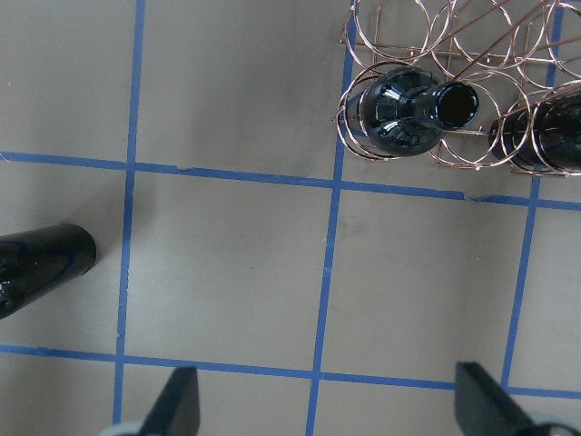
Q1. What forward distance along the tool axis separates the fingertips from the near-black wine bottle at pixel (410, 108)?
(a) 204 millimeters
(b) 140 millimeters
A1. b

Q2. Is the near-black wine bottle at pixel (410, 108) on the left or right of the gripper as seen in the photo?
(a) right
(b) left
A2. a

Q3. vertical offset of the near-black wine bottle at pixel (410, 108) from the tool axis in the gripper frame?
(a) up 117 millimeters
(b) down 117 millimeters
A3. a

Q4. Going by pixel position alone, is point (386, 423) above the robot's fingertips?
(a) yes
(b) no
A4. b

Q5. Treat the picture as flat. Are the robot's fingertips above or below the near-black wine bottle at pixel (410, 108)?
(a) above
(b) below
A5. b

